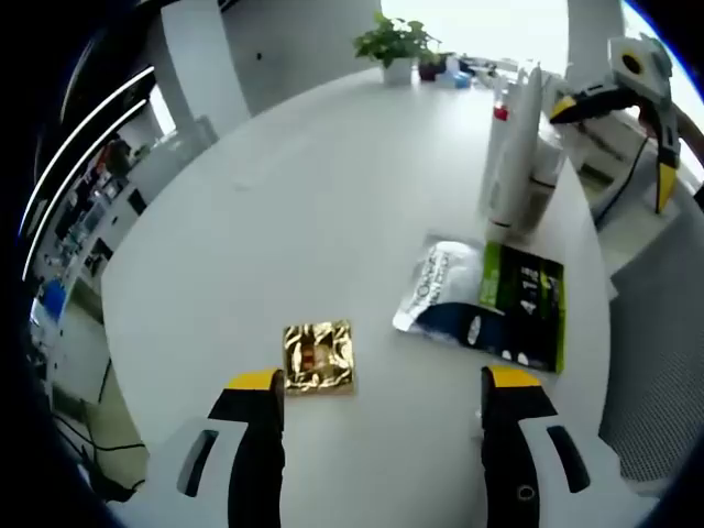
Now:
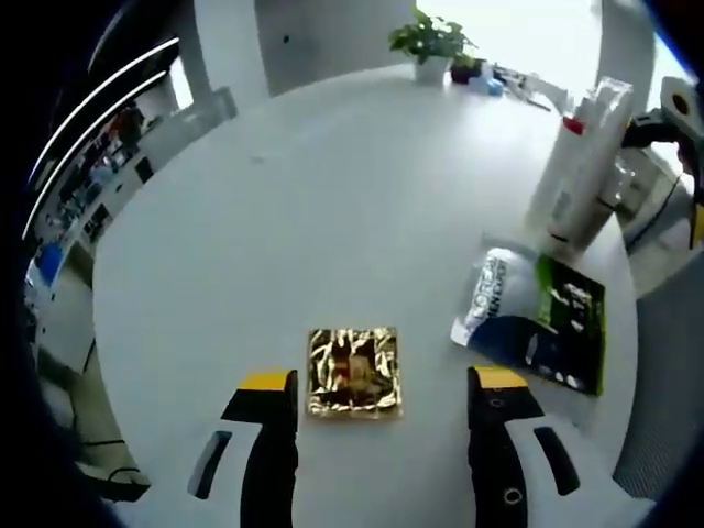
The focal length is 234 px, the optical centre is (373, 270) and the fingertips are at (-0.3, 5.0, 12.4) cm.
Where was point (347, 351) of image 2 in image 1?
[312, 342]
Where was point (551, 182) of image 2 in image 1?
[488, 171]
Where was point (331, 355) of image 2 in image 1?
[301, 346]
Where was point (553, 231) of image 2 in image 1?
[495, 219]
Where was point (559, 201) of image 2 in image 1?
[493, 190]
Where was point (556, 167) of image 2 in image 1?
[491, 157]
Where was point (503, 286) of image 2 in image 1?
[445, 276]
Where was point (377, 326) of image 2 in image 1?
[336, 319]
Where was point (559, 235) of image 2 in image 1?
[501, 222]
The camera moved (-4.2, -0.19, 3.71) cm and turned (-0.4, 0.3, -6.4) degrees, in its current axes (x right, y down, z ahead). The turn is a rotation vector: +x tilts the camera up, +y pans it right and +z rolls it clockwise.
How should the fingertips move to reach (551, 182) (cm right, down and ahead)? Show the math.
Same point in image 1: (488, 171)
Lens distortion: too large to triangulate
Estimated depth ≈ 16.8 cm
Right of the camera ≈ 17.5 cm
Down from the camera ≈ -8.7 cm
Offset = (right, down, depth) − fingertips = (17.5, -8.7, 16.8) − (-0.3, 5.0, 12.4) = (17.8, -13.7, 4.4) cm
Is that point where the fingertips would close? no
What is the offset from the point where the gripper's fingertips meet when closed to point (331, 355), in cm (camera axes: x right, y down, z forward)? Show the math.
Same point in image 1: (301, 346)
Lens distortion: too large to triangulate
Estimated depth ≈ 15.1 cm
Right of the camera ≈ -2.9 cm
Down from the camera ≈ 5.8 cm
Offset = (right, down, depth) − fingertips = (-2.9, 5.8, 15.1) − (-0.3, 5.0, 12.4) = (-2.6, 0.8, 2.7) cm
Is that point where the fingertips would close? no
